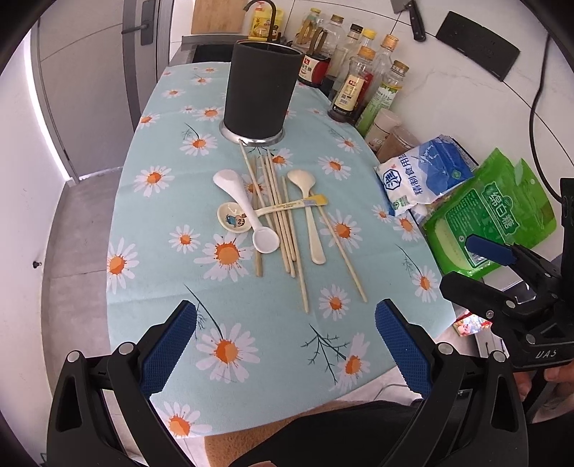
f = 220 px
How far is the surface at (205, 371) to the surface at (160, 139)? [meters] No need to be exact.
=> 0.35 meters.
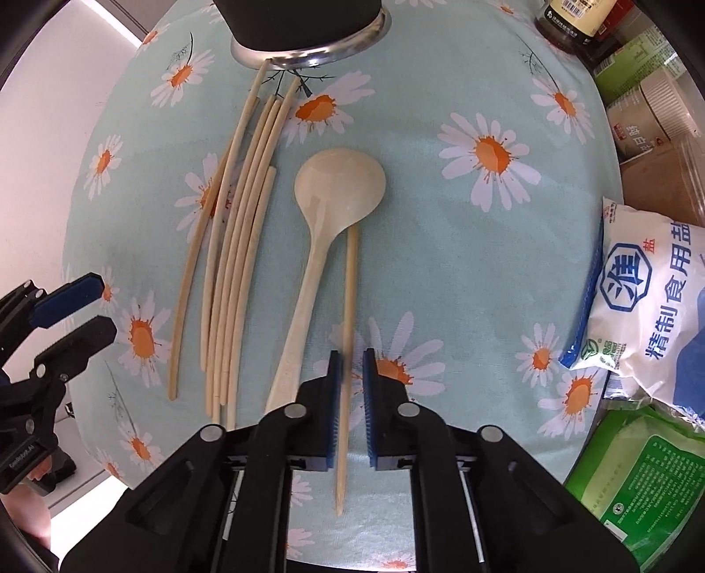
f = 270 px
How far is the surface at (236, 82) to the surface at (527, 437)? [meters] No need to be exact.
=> 0.30 meters.
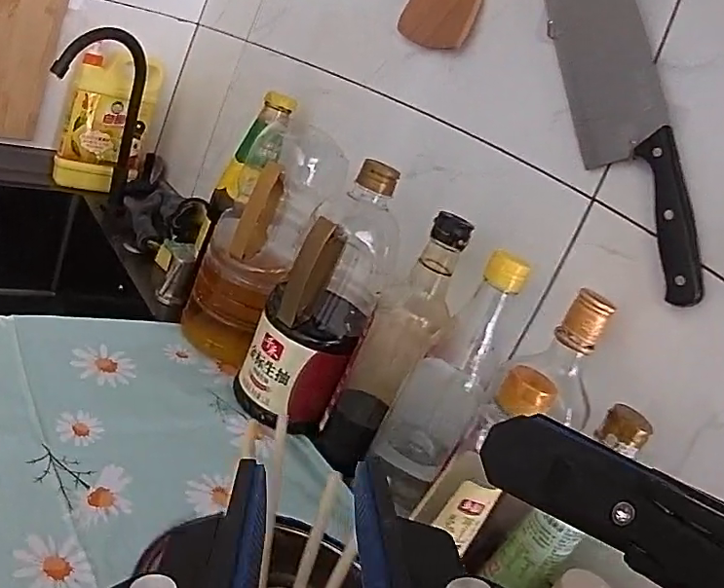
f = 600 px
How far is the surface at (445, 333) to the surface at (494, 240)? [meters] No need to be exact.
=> 0.09 meters.
